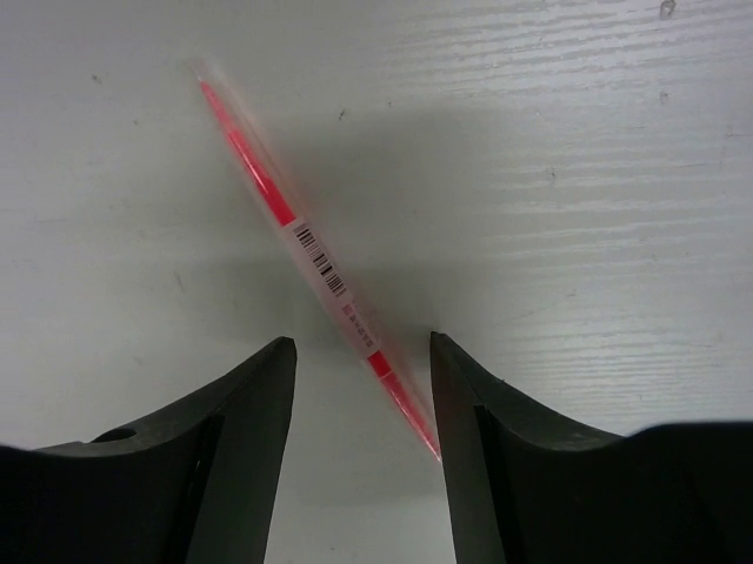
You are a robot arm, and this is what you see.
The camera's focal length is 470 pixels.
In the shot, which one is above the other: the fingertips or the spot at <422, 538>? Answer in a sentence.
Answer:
The fingertips appear above the spot at <422, 538> in the shot.
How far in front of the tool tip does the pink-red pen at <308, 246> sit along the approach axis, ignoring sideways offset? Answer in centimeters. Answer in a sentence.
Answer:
In the pointing direction, the distance still to close between the jaws and the pink-red pen at <308, 246> is 2.3 centimeters.
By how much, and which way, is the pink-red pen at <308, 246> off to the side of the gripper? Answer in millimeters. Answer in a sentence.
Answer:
Lining my fingers up with the pink-red pen at <308, 246> takes a sideways move of 17 millimeters left.
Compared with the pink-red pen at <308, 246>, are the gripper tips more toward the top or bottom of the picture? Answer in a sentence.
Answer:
The gripper tips are nearer the bottom of the picture than the pink-red pen at <308, 246>.
